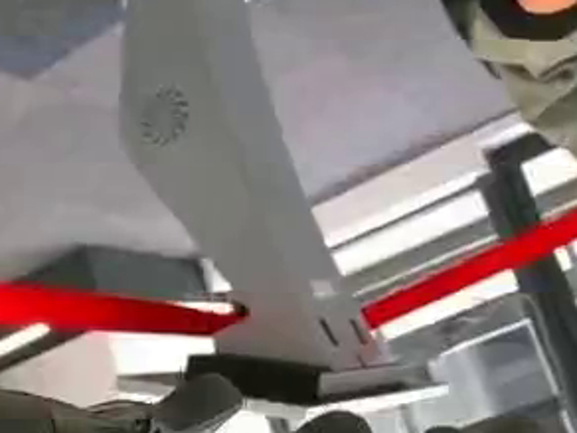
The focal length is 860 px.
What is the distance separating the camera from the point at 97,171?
2.824 metres

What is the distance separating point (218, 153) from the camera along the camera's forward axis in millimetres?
1366

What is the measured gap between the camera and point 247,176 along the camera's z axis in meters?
1.347

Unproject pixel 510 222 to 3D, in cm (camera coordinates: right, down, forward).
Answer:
(100.4, 2.7, 381.5)

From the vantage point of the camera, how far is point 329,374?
1.195 metres

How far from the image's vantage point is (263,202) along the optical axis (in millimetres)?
1346

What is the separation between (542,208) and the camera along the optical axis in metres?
3.879

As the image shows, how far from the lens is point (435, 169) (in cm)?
380.5

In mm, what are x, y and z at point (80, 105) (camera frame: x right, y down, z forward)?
(-569, -303, 2381)

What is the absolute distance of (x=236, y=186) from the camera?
1.346 metres

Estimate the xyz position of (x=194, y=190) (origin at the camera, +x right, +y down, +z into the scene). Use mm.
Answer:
(-148, -40, 1377)

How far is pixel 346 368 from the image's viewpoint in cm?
125.1
